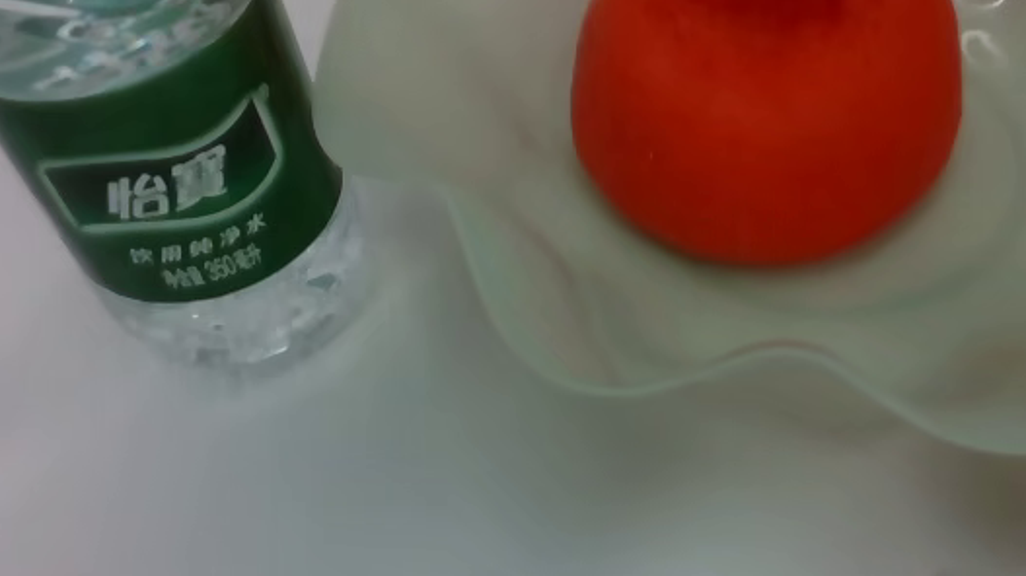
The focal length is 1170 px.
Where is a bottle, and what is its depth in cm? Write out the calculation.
Position in the image: (133, 69)
Opposite edges: (29, 186), (309, 83)
Apparent span = sqrt((309 - 29)^2 + (186 - 83)^2) = 298 px
Actual span ≈ 5.5 cm
Depth = focal length * actual span / apparent span = 1170 * 5.5 / 298 = 21.6 cm
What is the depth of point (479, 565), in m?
0.23
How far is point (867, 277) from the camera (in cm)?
25.9
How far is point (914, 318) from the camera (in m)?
0.25
